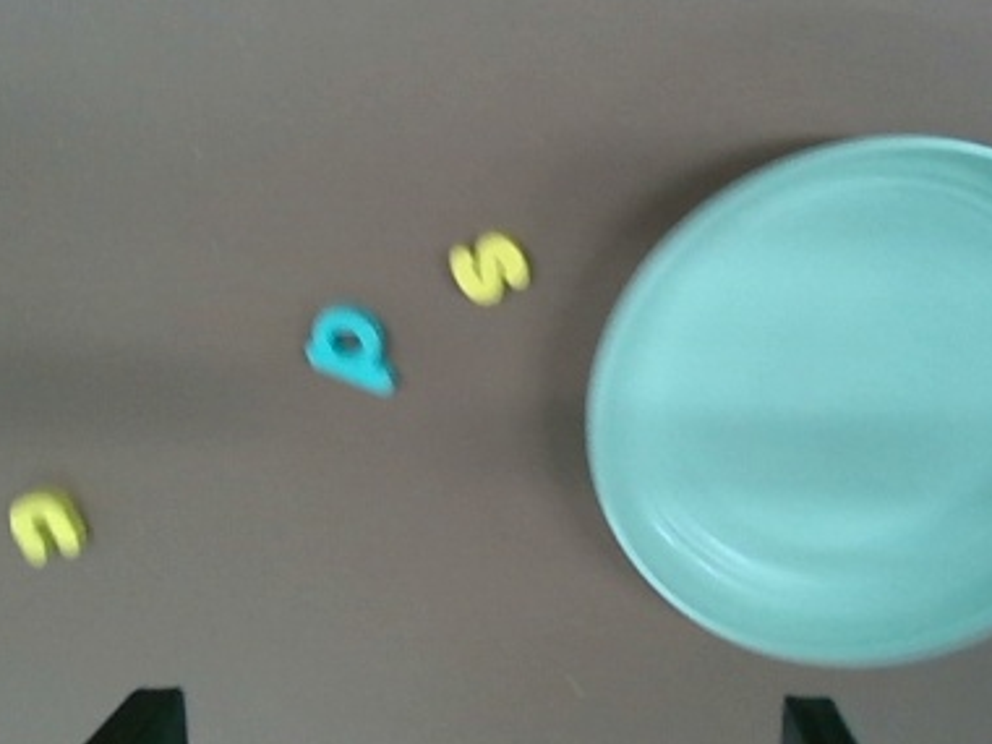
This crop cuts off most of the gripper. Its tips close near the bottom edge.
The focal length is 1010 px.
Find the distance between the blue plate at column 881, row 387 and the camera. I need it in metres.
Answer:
0.367 m
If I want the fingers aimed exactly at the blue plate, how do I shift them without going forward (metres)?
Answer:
0.129 m to the right; 0.023 m up
